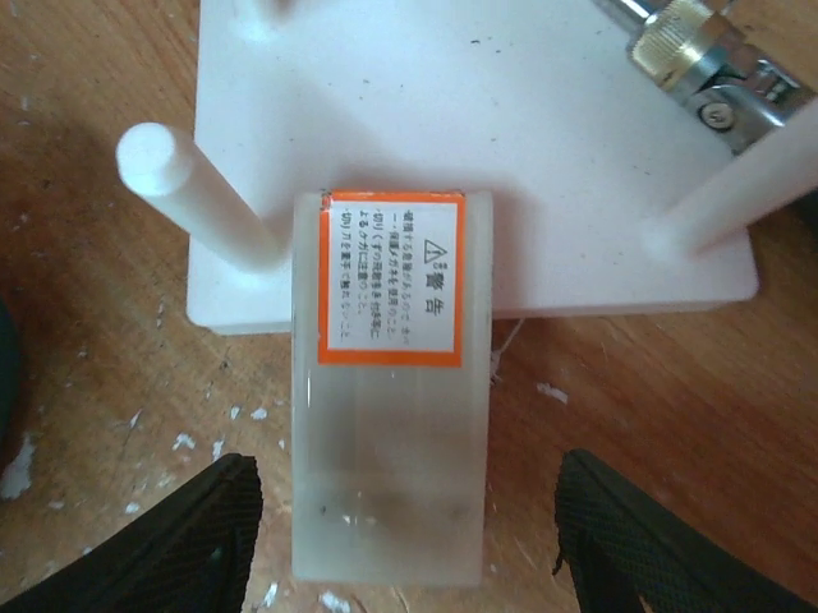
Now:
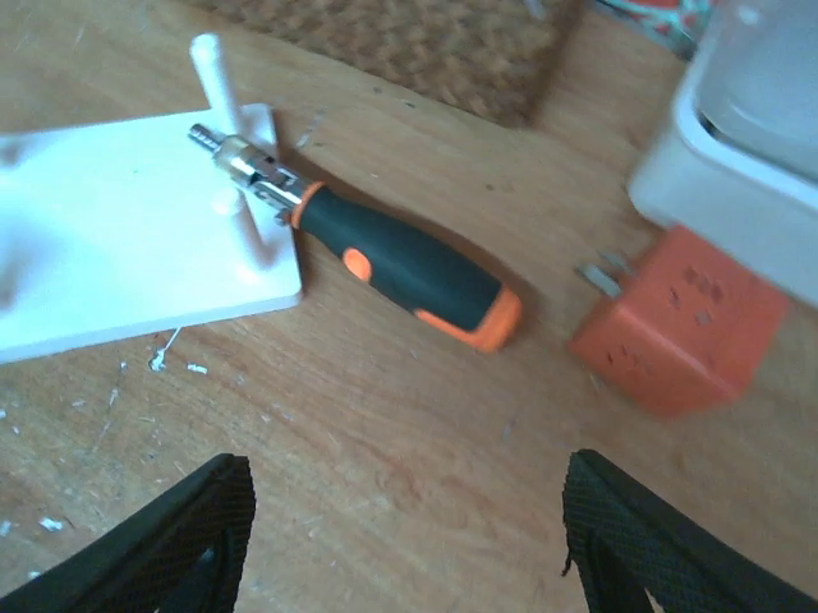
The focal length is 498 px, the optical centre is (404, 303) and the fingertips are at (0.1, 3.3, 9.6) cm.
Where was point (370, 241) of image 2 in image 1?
out of view
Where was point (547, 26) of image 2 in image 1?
out of view
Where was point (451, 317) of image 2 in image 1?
out of view
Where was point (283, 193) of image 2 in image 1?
[761, 110]
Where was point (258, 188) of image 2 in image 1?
[710, 98]
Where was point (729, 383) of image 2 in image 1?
out of view
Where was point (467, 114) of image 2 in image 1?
out of view
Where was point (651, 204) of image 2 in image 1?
out of view
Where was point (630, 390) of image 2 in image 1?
out of view
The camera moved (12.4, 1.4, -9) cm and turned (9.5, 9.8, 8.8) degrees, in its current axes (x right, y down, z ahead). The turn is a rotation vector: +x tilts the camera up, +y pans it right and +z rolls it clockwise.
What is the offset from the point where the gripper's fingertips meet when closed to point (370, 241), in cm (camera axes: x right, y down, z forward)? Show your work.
Same point in image 1: out of view, so can't triangulate
Depth ≈ 23.2 cm
Right of the camera = (x − centre x) × depth / focal length = (370 − 404) × 23.2 / 498 = -1.6 cm
Down from the camera = (y − centre y) × depth / focal length = (241 − 303) × 23.2 / 498 = -2.9 cm
From the fingertips = (right, down, depth) − fingertips = (-1.6, -2.9, 23.2) − (0.1, 3.3, 9.6) = (-1.7, -6.2, 13.6) cm
If I closed now, would that point be between the fingertips? no
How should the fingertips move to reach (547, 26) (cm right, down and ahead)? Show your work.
Same point in image 1: out of view, so can't triangulate
Depth ≈ 23.1 cm
Right of the camera ≈ 6.7 cm
Down from the camera ≈ -13.0 cm
From the fingertips = (right, down, depth) − fingertips = (6.7, -13.0, 23.1) − (0.1, 3.3, 9.6) = (6.6, -16.3, 13.5) cm
If I closed now, would that point be between the fingertips? no
